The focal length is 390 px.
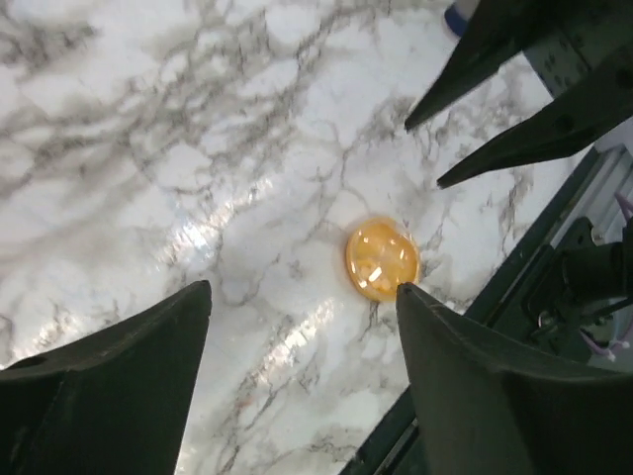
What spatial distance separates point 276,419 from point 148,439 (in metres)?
0.199

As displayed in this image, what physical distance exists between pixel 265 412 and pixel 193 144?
208 mm

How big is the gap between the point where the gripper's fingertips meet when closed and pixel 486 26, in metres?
0.144

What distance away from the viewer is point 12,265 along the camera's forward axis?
0.231 meters

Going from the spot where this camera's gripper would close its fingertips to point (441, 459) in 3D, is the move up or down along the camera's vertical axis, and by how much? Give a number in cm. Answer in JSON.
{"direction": "down", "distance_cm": 3.5}

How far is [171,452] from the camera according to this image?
11.1cm

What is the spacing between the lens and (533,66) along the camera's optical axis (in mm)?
200

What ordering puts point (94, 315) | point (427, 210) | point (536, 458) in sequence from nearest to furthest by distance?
1. point (536, 458)
2. point (94, 315)
3. point (427, 210)

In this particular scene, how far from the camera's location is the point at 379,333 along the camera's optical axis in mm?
337

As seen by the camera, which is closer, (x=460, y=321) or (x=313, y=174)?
(x=460, y=321)

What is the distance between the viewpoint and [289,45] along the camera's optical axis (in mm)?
370

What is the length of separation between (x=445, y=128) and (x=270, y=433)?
0.365 metres

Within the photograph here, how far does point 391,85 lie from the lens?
42.0 centimetres

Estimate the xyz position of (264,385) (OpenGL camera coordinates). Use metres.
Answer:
(-0.040, -0.104, -0.282)

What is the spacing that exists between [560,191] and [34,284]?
58.9cm

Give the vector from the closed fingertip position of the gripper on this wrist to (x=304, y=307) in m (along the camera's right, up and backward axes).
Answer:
(-0.006, -0.033, -0.161)

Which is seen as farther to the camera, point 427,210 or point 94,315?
point 427,210

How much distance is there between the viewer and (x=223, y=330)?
0.913ft

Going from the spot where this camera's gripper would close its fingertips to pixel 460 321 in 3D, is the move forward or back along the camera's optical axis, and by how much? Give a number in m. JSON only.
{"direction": "back", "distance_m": 0.048}

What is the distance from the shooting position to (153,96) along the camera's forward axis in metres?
0.297

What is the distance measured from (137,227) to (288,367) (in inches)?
5.88

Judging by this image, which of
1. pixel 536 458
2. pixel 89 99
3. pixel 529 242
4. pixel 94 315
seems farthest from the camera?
pixel 529 242

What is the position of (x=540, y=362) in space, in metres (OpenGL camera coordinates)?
(0.042, -0.023, -0.072)

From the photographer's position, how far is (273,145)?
0.334 m

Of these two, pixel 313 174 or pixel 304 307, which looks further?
pixel 313 174

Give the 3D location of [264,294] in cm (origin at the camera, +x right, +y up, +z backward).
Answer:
(-4.2, -4.0, -29.8)

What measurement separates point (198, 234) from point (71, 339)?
0.104 m
